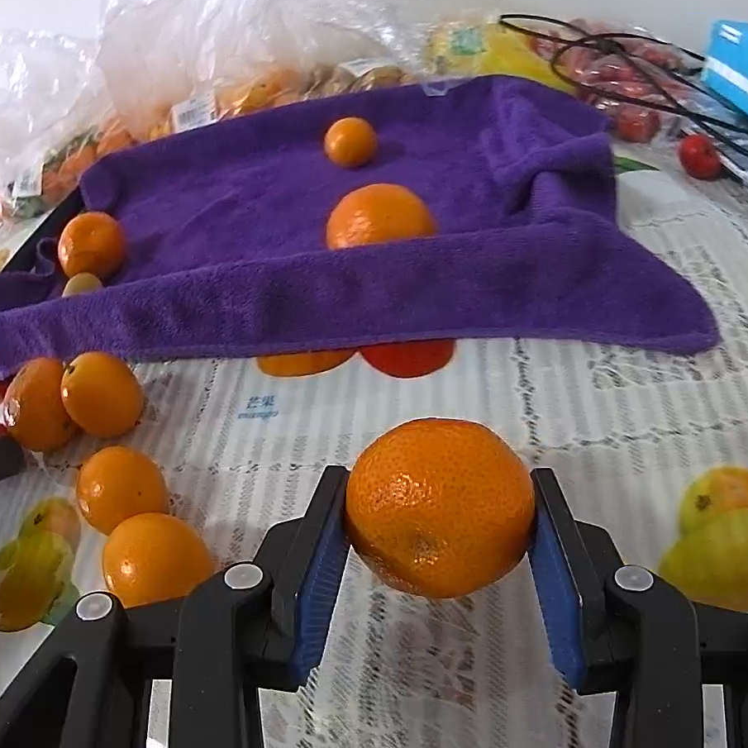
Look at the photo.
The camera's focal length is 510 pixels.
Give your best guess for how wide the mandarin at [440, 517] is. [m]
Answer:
0.038m
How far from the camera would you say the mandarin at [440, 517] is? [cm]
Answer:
9.1cm
